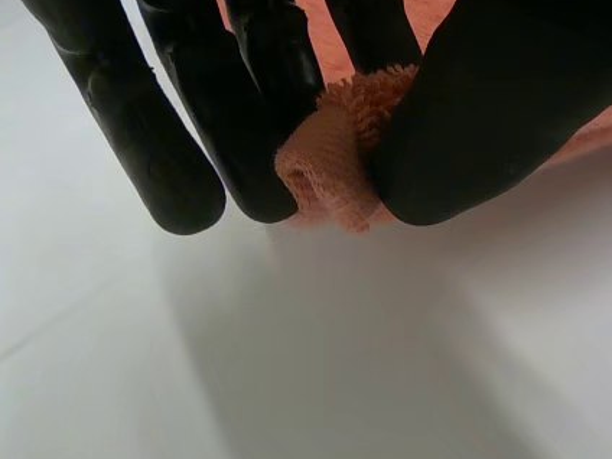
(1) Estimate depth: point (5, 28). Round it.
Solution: 0.53 metres.
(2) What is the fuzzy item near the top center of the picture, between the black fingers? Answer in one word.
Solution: Towel
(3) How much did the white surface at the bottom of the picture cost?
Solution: The photo can't show what the white surface cost.
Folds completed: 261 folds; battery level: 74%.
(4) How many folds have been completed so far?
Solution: 261 folds have been completed so far.
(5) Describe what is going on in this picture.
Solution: A black robotic hand reaches in from the top and pinches a fold of orange-pink terry cloth between its fingers and thumb. Below it is a smooth, plain white surface with soft shadows on it.
